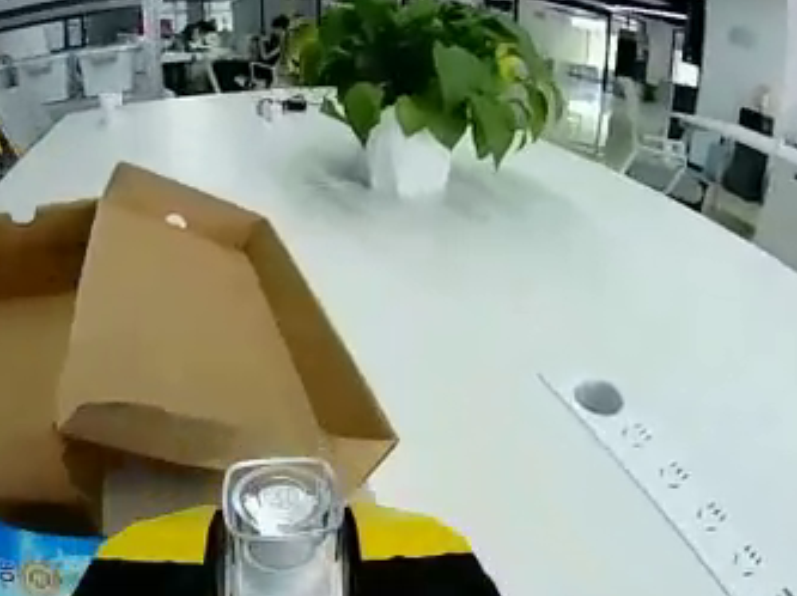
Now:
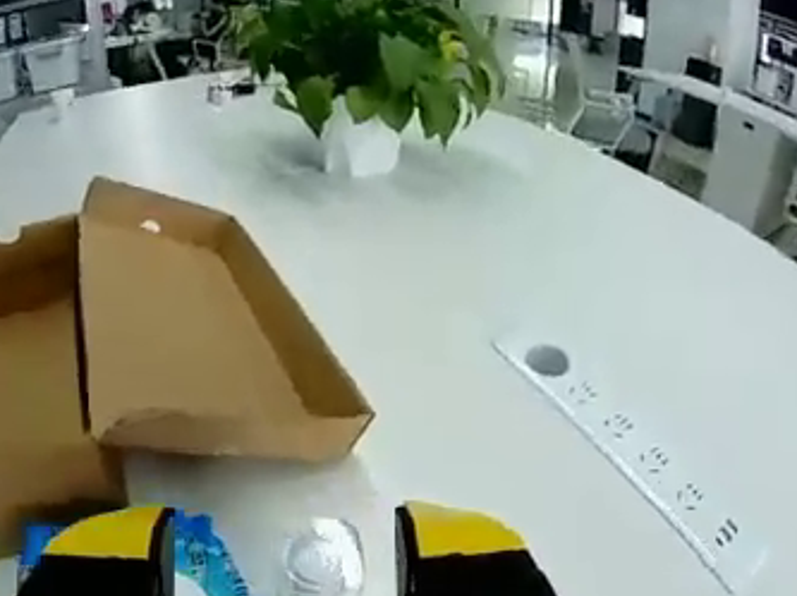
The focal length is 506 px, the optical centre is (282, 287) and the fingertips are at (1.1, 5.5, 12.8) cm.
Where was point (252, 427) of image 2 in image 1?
[251, 440]
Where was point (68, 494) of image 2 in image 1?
[24, 488]
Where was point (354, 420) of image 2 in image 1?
[376, 444]
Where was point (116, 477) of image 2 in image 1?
[85, 478]
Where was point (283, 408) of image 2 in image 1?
[295, 423]
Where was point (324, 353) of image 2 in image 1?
[348, 369]
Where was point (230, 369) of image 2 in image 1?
[243, 378]
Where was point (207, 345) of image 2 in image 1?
[220, 350]
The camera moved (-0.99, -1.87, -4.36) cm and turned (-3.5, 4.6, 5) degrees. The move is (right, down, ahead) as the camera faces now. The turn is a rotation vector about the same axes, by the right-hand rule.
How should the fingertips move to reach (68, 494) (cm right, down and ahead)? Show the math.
In image 1: (24, 488)
Lens distortion: noticeable, but triangulation still works here
With the camera's turn undone = (24, 488) rotated by (3.5, -4.6, -5) degrees = (-4, 485)
Shift in x = -4 - 68 = -72 px
Pixels from centre = -4 - 282 = -286 px
Depth = (focal length · move right - pixels from centre · move ahead) / shift = (506 · (-0.99) - (-286) · (-4.36)) / (-72) = (-500.94 - 1246.96) / (-72) = -1747.9 / (-72) = 24.3 cm
Right of the camera ≈ -11.8 cm
Down from the camera ≈ 11.3 cm
From the fingertips = (right, down, depth) - fingertips = (-11.8, 11.3, 24.3) - (1.1, 5.5, 12.8) = (-12.9, 5.8, 11.5) cm
Between the fingers? no
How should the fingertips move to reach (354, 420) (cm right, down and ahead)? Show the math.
In image 1: (376, 444)
Lens distortion: too large to triangulate
Depth ≈ 28.0 cm
Right of the camera ≈ 4.1 cm
Down from the camera ≈ 7.6 cm
From the fingertips = (right, down, depth) - fingertips = (4.1, 7.6, 28.0) - (1.1, 5.5, 12.8) = (3.0, 2.1, 15.2) cm
Between the fingers? no
